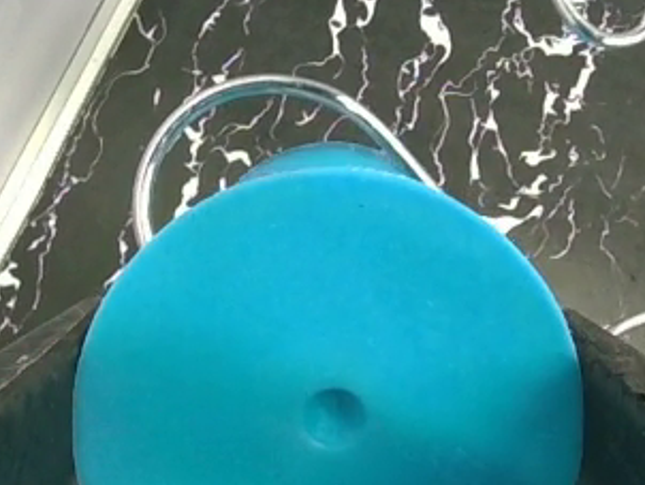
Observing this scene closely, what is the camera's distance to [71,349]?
0.121 metres

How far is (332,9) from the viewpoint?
527mm

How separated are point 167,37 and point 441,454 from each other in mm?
435

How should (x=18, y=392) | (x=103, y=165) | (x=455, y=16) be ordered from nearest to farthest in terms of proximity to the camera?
1. (x=18, y=392)
2. (x=103, y=165)
3. (x=455, y=16)

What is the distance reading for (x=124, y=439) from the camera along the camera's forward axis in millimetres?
126

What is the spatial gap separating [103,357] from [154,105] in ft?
1.318

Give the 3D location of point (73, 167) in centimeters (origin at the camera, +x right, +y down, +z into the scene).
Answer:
(-14.7, -4.4, 49.8)

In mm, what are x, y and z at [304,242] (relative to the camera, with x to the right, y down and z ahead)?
(-3, 0, 125)

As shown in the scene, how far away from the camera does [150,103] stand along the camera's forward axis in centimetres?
50.8

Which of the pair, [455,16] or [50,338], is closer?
[50,338]

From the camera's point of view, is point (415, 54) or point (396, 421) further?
point (415, 54)

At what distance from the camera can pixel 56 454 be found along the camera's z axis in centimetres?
11.4

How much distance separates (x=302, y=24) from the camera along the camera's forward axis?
20.61 inches

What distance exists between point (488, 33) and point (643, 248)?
0.168 metres

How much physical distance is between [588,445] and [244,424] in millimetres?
50

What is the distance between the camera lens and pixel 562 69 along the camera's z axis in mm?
533

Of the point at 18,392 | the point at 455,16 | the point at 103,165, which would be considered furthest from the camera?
the point at 455,16

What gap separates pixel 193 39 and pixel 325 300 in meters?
0.421

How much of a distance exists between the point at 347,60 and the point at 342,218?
41.2 centimetres

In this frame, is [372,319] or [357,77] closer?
[372,319]

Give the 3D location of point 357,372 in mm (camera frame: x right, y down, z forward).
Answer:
(5, 19, 126)

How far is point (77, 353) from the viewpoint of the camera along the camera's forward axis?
12.2cm

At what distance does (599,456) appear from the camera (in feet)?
0.378
